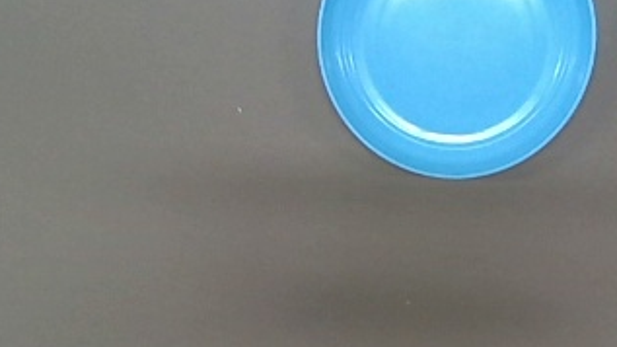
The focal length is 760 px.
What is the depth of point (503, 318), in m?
0.613
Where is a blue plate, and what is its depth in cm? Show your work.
Location: (458, 30)
Edges: (320, 37), (594, 37)
Apparent span = 594 - 320 = 274 px
Physical span ≈ 19.5 cm
Depth = focal length * physical span / apparent span = 760 * 19.5 / 274 = 54.1 cm
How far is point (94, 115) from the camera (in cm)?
58.4
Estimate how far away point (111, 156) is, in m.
0.592
